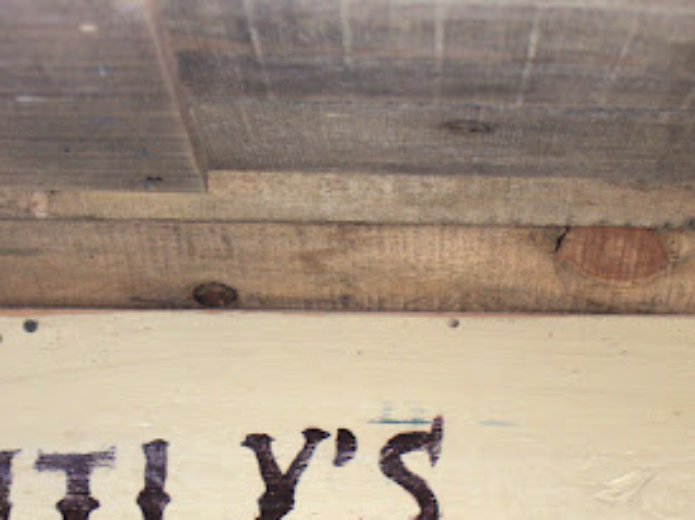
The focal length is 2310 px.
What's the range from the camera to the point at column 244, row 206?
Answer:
~94 cm
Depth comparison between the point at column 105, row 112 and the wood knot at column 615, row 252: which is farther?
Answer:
the wood knot at column 615, row 252
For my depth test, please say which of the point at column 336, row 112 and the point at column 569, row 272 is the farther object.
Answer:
the point at column 569, row 272
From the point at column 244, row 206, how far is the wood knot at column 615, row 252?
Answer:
~16 cm
